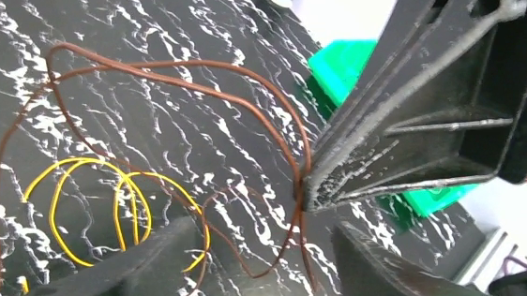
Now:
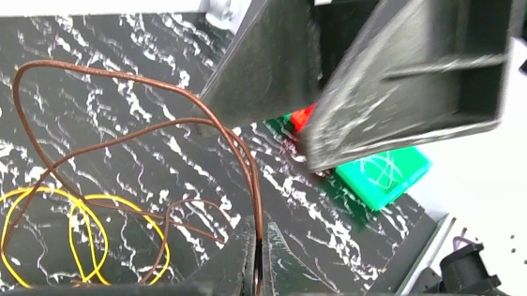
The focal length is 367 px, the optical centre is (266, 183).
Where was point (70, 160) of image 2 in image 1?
[122, 133]
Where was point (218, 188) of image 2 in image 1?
[264, 176]
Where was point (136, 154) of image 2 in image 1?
[185, 132]
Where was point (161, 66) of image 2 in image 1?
[218, 42]
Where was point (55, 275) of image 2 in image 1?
[99, 248]
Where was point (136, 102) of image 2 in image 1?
[189, 78]
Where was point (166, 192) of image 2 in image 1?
[211, 175]
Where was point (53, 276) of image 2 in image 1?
[97, 248]
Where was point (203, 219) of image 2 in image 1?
[245, 206]
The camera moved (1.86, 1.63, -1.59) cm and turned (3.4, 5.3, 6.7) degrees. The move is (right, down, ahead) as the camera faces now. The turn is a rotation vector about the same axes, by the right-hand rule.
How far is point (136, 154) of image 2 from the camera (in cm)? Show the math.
In image 1: (185, 132)
Lens distortion: small
Corrected for the turn = (185, 132) rotated by (-3.4, -5.3, -6.7) degrees = (145, 165)
Disparity in y = 165 - 154 = 11 px
Pixels from centre = 165 - 183 = -18 px
Depth = (focal length * move down - pixels from centre * move ahead) / disparity = (367 * 1.63 - (-18) * (-1.59)) / 11 = (598.21 - 28.62) / 11 = 569.59 / 11 = 51.8 cm
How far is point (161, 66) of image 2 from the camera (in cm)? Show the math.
In image 1: (218, 42)
Lens distortion: small
Corrected for the turn = (218, 42) rotated by (-3.4, -5.3, -6.7) degrees = (169, 73)
Disparity in x = 169 - 161 = 8 px, too small to triangulate
Depth by eye: about 67.9 cm
